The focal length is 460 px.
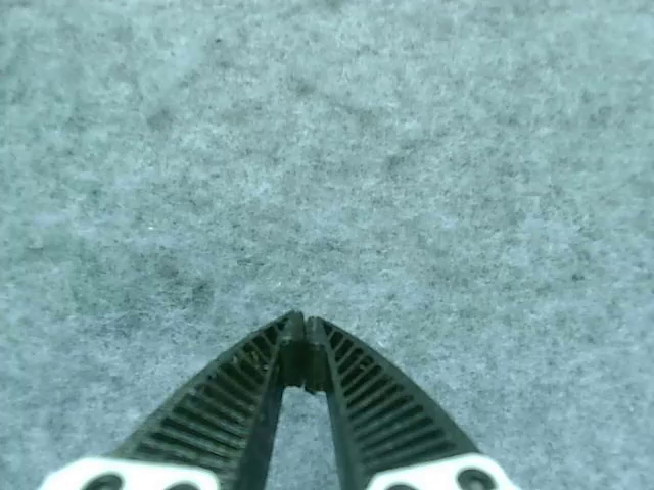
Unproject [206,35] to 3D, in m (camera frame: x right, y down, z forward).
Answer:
(-0.044, -0.070, 0.154)

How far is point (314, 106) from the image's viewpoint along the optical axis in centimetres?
15.0

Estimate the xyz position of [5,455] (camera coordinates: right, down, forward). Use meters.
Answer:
(-0.098, 0.062, 0.134)

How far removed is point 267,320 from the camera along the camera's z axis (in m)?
0.141

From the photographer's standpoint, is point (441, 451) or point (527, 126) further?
point (527, 126)

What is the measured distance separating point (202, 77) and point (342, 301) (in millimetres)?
86

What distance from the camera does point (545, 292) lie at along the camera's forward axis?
14.3 centimetres

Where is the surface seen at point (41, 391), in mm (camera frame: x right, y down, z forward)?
(-88, 43, 137)

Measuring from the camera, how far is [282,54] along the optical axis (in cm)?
15.3

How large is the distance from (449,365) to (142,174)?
113 mm

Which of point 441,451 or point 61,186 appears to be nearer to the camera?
point 441,451

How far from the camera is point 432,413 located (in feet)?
0.280

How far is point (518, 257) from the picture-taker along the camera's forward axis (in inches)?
5.69

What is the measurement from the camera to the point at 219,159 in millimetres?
148

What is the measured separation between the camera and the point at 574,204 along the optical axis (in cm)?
14.7

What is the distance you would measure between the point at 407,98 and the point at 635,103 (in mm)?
76

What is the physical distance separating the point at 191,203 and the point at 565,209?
0.388ft

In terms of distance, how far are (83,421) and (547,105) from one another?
6.85 inches

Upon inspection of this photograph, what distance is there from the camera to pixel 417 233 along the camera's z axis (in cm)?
14.5
